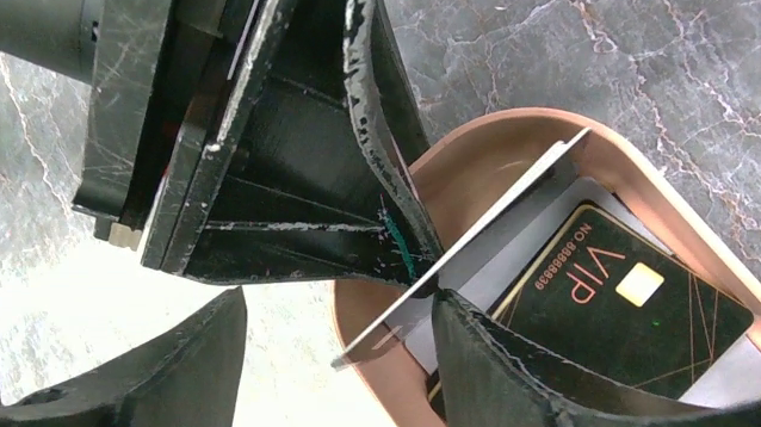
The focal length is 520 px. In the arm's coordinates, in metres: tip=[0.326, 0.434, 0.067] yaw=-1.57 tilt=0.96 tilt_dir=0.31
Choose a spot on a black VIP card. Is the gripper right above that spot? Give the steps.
Black VIP card: at (607, 302)
Spot straight below the gripper: (396, 285)
Offset right in the image ≈ 0.072 m
Offset up in the image ≈ -0.001 m
Image right, in the arm's axes = (cos(yaw), sin(yaw)) = (cos(-1.57), sin(-1.57)) = (0.001, -1.000)
Image up, in the arm's axes = (-sin(yaw), cos(yaw)) = (1.000, 0.001)
Move = offset right × image right + offset up × image up = 0.072 × (0.001, -1.000) + (-0.001) × (1.000, 0.001) = (-0.001, -0.072) m
New position = tip + move = (0.326, 0.434) + (-0.001, -0.072) = (0.325, 0.362) m
Length of the move = √((-0.001)² + (-0.072)²) = 0.072 m
Lined up (within 0.02 m)? 0.072 ≥ 0.02, so no
